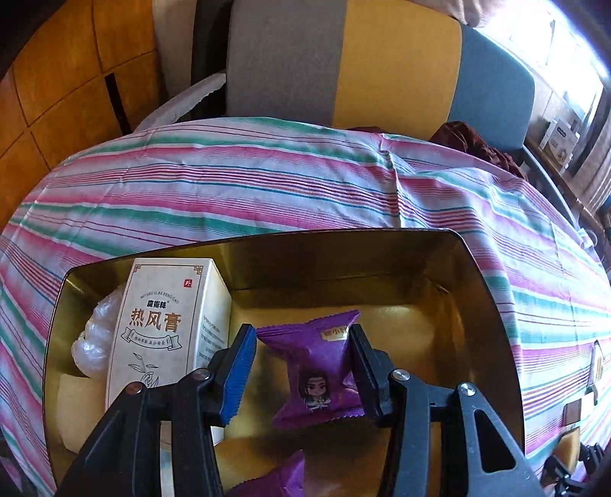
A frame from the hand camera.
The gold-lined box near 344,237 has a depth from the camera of twelve centimetres.
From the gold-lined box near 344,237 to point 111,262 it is fourteen centimetres.
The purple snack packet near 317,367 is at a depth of ten centimetres.
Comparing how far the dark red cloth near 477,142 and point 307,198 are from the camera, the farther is the dark red cloth near 477,142.
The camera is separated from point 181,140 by twenty-five centimetres.
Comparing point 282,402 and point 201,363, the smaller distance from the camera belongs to point 201,363.
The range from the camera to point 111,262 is eleven centimetres.
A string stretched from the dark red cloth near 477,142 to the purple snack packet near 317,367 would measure fifty-eight centimetres.
